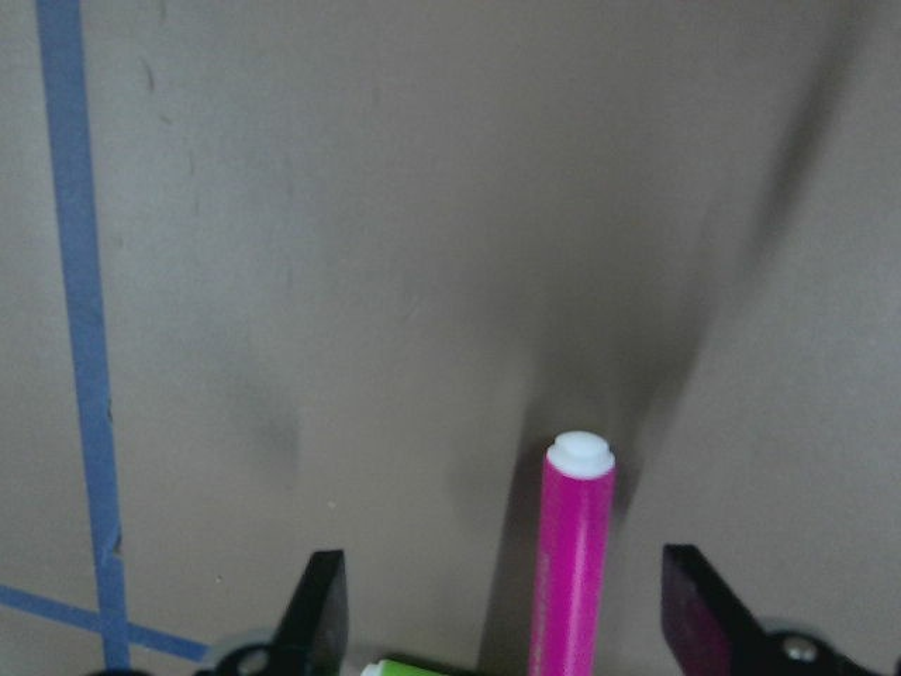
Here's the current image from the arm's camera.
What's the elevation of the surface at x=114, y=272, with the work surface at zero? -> About 0 mm.
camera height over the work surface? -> About 133 mm.
